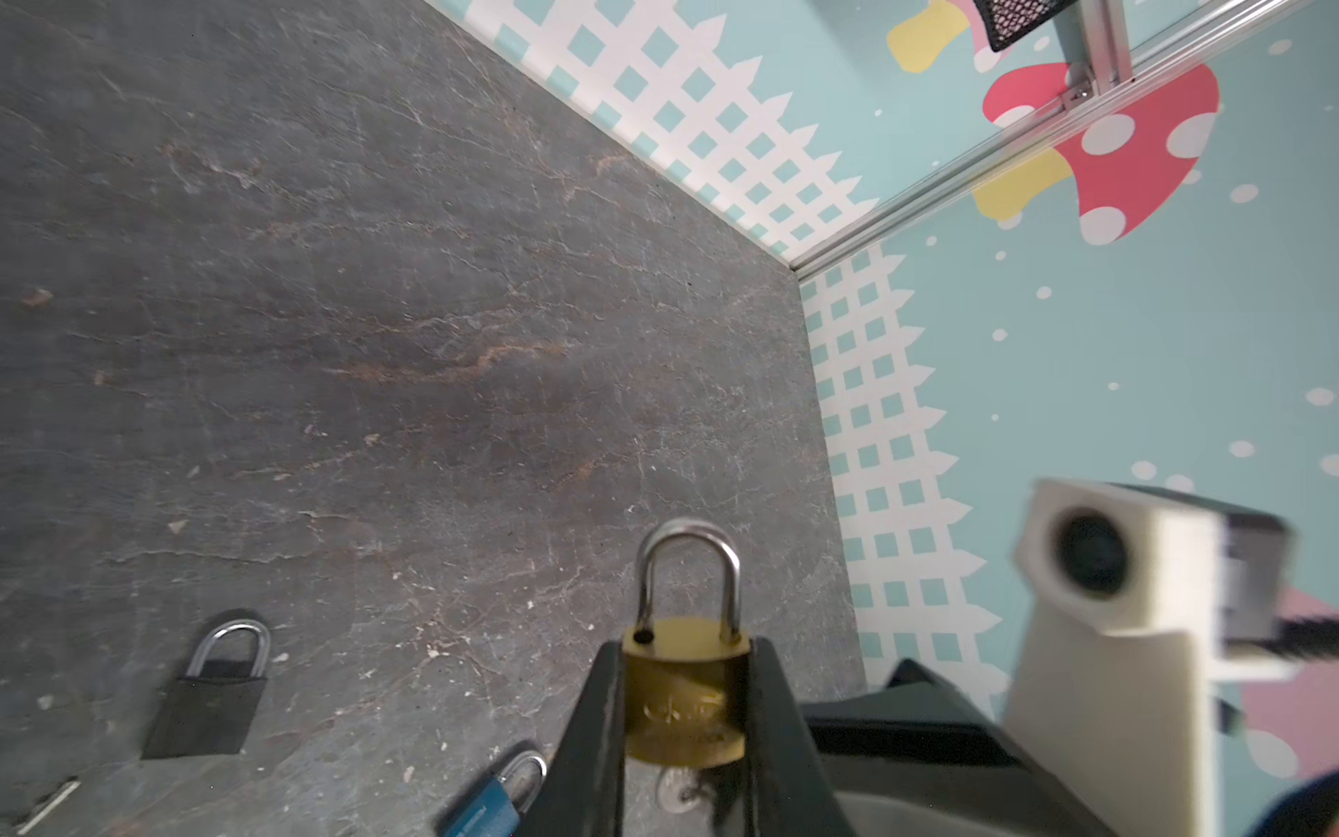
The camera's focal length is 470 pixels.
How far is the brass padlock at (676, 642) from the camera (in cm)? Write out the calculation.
Actual span: about 2.4 cm
Edge pixels: (623, 640), (749, 646)
Span in the image = sqrt((749 - 623)^2 + (646 - 640)^2) = 126 px
Distance = focal length * actual span / span in the image = 470 * 2.4 / 126 = 9.0 cm
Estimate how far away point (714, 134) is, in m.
0.605
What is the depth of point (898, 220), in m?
0.727
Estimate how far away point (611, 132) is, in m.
0.591
